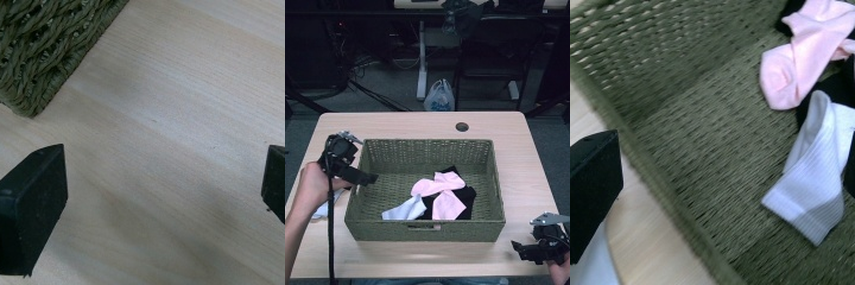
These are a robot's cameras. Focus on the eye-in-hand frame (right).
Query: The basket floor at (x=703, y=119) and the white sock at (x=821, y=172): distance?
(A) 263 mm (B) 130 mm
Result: B
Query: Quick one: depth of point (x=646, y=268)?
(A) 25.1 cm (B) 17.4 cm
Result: A
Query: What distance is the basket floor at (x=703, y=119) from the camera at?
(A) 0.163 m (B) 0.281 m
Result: B
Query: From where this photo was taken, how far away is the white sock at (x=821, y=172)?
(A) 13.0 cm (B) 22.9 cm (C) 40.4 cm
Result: B
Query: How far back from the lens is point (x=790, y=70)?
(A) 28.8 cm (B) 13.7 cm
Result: A
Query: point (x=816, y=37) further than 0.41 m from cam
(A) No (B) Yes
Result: A
